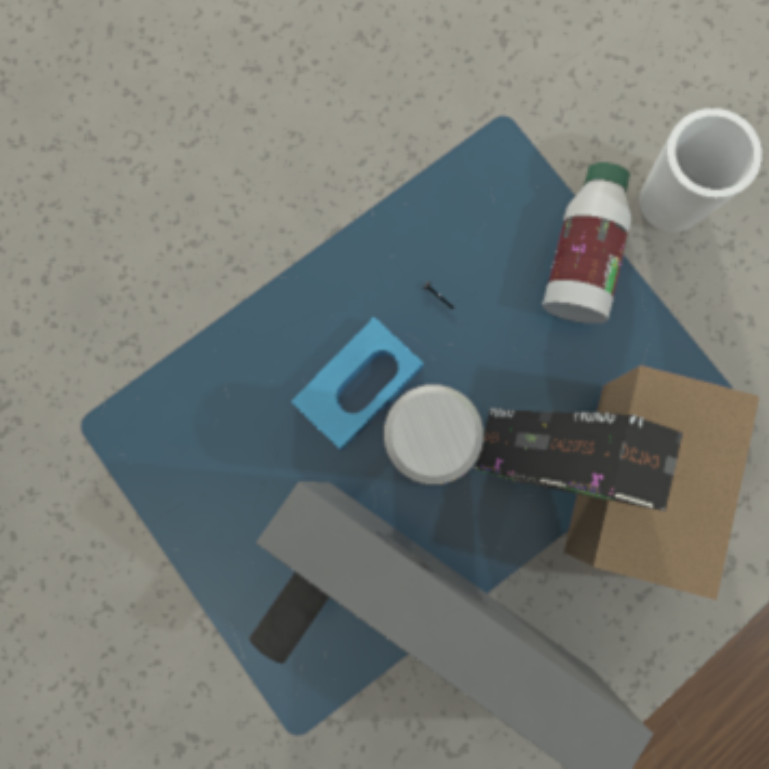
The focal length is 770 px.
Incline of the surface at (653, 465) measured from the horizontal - 24 deg
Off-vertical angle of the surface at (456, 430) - 90 deg
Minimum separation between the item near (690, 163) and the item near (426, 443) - 0.196 m
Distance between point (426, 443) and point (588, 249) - 0.194 m
